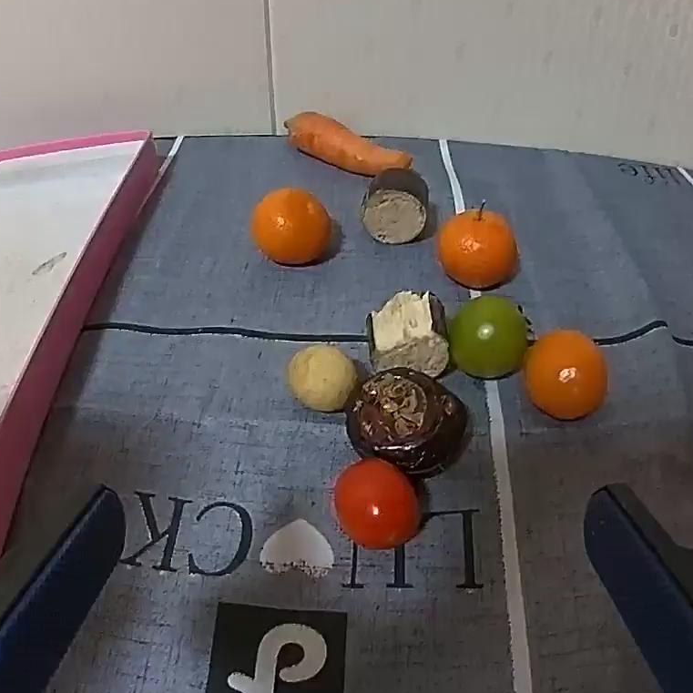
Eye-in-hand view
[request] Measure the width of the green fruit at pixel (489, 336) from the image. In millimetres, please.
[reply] 33mm
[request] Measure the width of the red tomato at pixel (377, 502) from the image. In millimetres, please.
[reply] 29mm
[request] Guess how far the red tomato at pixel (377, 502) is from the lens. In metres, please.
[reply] 0.167m
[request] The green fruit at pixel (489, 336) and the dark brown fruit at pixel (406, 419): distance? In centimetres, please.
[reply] 5.0cm
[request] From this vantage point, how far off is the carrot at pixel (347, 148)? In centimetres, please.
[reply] 35.2cm
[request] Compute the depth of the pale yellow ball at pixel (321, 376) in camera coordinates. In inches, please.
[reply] 8.2in
